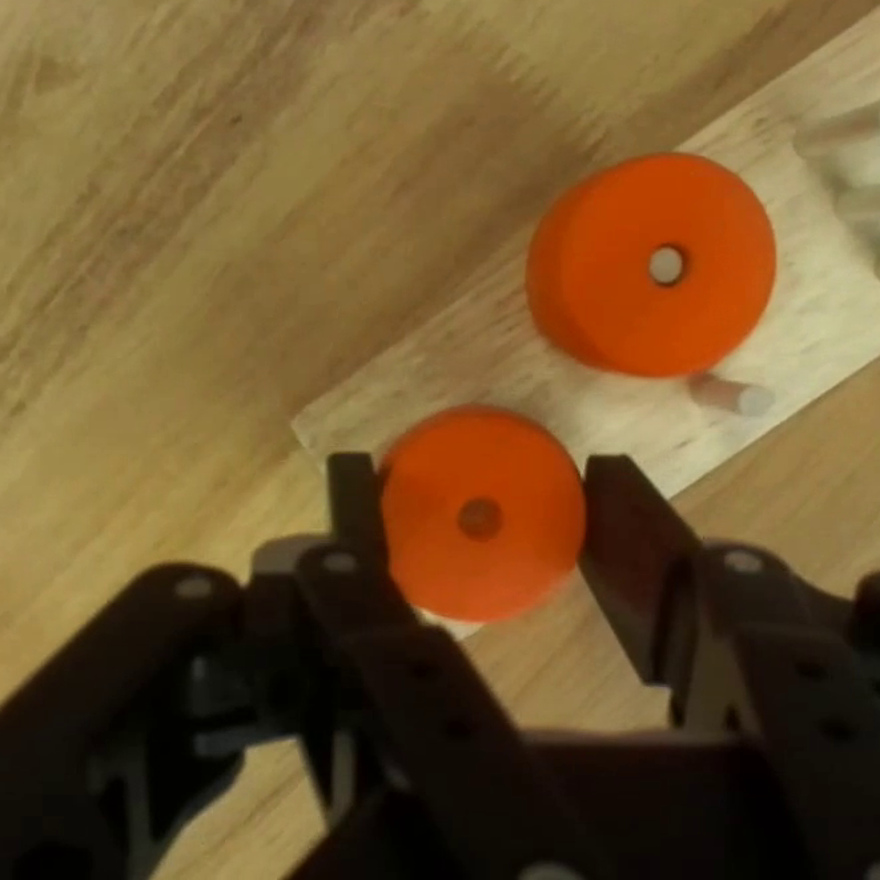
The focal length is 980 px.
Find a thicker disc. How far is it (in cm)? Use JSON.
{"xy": [633, 277], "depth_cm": 15.7}
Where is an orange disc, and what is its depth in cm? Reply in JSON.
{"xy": [482, 559], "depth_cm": 15.8}
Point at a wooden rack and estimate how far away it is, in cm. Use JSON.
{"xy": [819, 320], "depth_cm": 18.9}
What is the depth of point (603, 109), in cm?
18.8
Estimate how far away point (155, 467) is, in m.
0.194
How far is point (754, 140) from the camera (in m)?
0.187
